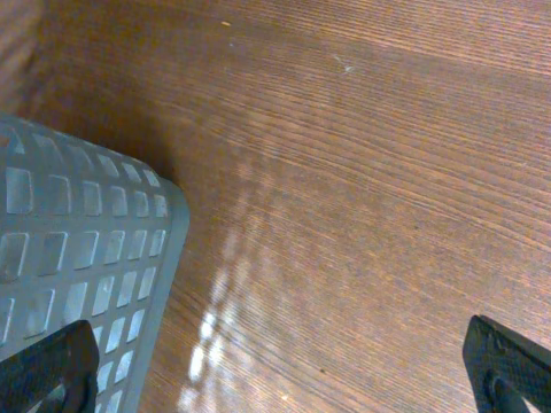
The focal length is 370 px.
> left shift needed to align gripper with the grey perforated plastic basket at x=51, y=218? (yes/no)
yes
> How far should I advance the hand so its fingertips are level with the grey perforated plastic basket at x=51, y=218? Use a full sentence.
Moving straight along its axis, the tool tip reaches the level of the grey perforated plastic basket at x=51, y=218 after 10.3 cm.
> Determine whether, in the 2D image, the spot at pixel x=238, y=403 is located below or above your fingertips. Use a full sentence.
In the 2D image, the spot at pixel x=238, y=403 is below the fingertips.
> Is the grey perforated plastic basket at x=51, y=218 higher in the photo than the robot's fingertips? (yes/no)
Yes.
